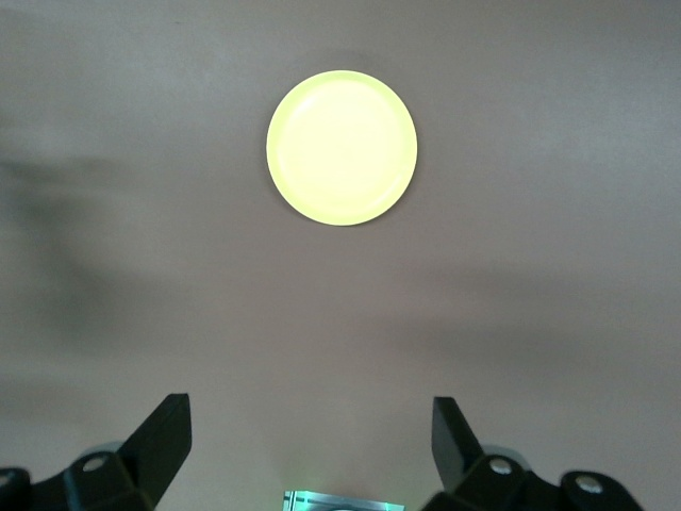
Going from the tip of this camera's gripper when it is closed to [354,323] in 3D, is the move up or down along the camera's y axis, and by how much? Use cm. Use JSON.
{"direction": "down", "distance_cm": 3.3}

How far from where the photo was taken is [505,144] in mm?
514

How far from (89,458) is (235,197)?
0.46 metres

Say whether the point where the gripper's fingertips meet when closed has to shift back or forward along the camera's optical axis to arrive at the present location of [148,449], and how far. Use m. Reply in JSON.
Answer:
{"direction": "back", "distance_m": 0.048}

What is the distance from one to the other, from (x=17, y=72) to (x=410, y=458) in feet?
2.46

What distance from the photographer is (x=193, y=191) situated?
54.1 cm

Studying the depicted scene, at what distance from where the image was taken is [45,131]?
0.53m

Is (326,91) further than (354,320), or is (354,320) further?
(354,320)

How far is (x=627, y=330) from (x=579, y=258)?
0.428 ft

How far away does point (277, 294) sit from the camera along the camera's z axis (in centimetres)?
57.1

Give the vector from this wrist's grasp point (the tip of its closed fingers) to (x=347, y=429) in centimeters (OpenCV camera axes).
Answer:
(1.7, 20.0, 45.5)

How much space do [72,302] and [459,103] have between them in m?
0.59

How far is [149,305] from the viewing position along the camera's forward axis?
22.88 inches

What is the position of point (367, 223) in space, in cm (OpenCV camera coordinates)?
(3.2, -4.5, 54.3)

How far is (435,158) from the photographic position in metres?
0.52

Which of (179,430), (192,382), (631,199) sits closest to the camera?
(179,430)

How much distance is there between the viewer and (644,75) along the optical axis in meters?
0.49

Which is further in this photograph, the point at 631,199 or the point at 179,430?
the point at 631,199

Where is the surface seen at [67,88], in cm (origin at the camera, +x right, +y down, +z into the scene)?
(-34.8, -21.2, 51.5)

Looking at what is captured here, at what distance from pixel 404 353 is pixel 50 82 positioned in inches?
23.01

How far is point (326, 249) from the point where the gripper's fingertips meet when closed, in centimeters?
39.6

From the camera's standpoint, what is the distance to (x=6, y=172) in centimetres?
54.2

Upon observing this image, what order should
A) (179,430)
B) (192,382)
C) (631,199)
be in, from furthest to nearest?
(192,382) → (631,199) → (179,430)

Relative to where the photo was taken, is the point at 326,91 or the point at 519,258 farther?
the point at 519,258

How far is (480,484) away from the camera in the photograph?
0.10m

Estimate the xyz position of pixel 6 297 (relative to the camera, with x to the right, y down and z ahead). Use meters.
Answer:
(-0.482, 0.058, 0.585)

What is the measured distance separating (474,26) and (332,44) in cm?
16.9
